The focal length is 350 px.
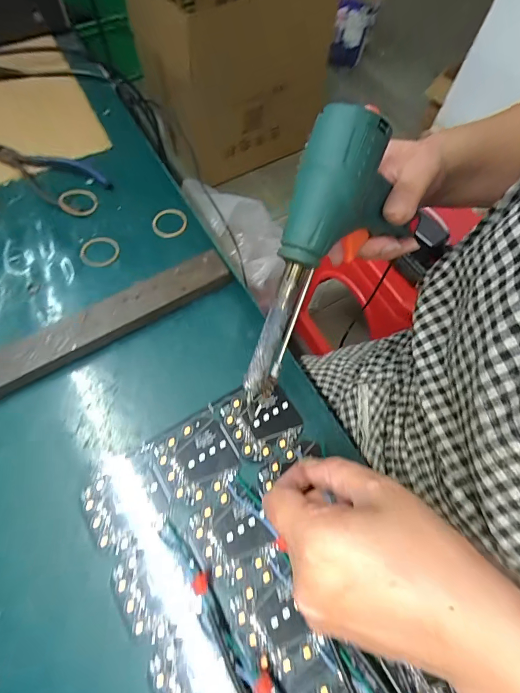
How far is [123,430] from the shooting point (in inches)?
10.12

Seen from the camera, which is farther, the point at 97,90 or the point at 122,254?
the point at 97,90

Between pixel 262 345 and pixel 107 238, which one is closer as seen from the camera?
pixel 262 345

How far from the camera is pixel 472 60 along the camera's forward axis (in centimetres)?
123.2

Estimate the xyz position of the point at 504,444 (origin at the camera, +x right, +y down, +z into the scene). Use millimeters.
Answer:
(128, 51, 185)

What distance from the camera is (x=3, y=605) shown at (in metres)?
0.22

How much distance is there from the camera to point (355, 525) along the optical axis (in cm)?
16.3

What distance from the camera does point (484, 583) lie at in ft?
0.50

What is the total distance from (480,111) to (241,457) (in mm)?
1772

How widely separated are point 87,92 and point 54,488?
419 millimetres

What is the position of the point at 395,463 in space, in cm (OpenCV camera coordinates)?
(11.2, 9.6, 28.9)

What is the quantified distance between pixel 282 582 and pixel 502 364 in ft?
0.60

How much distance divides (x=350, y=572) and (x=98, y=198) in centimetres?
36.7

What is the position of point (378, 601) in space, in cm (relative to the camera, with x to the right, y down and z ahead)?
(5.0, 10.8, 15.0)

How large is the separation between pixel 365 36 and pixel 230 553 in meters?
2.34

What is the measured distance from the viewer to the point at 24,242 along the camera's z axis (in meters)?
0.32

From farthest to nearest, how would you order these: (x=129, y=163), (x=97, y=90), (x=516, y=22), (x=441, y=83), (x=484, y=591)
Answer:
(x=441, y=83)
(x=516, y=22)
(x=97, y=90)
(x=129, y=163)
(x=484, y=591)

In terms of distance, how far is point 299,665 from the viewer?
20.6 centimetres

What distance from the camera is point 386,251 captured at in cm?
26.3

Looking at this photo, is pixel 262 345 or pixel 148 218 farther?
pixel 148 218

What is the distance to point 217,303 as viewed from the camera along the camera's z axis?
0.987ft

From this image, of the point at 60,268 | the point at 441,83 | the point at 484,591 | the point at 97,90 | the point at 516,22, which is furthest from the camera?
the point at 441,83

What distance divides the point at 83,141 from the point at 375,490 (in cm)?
44.2
